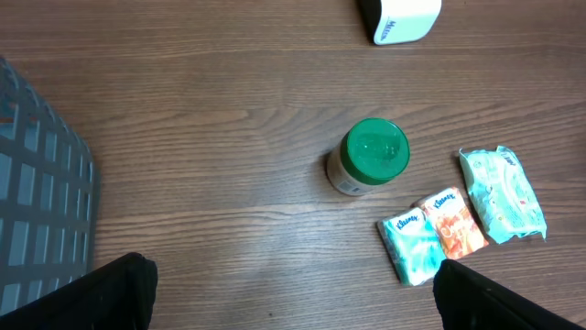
For a two-finger grasp, how wide is the teal packet @ x=504, y=197 (inches)?
3 inches
Need to know how long the teal packet @ x=504, y=197 is before moving on. (Unit: inches)
4 inches
